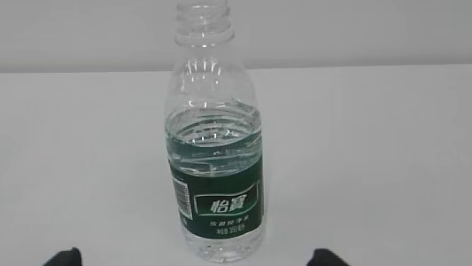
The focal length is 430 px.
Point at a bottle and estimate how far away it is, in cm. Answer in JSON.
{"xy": [212, 123], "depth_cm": 25.5}
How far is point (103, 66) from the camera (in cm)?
62.6
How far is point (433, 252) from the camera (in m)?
0.302
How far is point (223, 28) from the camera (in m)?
0.239
